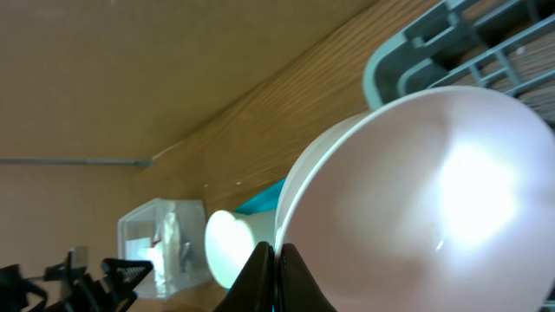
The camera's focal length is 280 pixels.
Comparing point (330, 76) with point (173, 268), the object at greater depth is point (173, 268).
